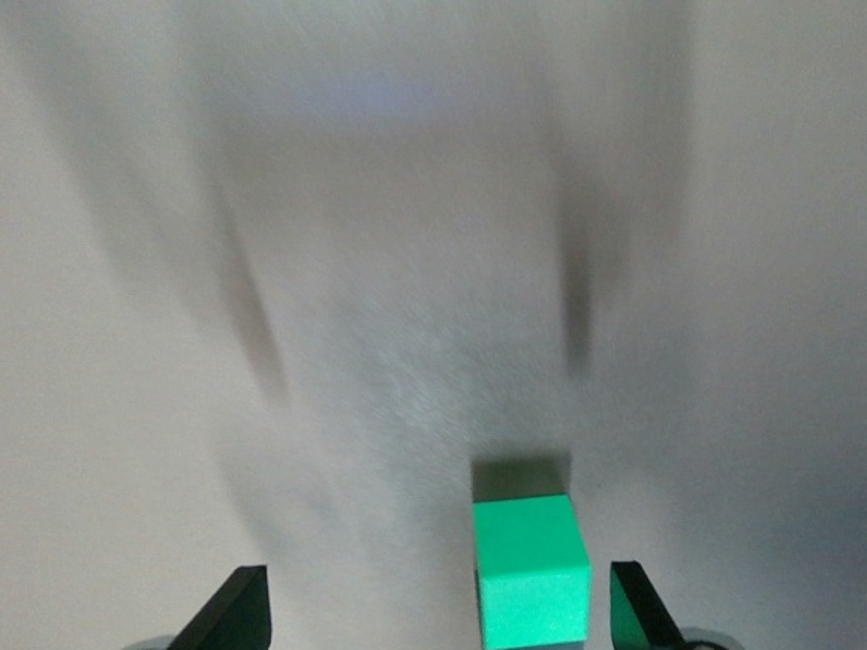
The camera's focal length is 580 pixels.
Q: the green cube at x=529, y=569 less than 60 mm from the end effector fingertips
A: Yes
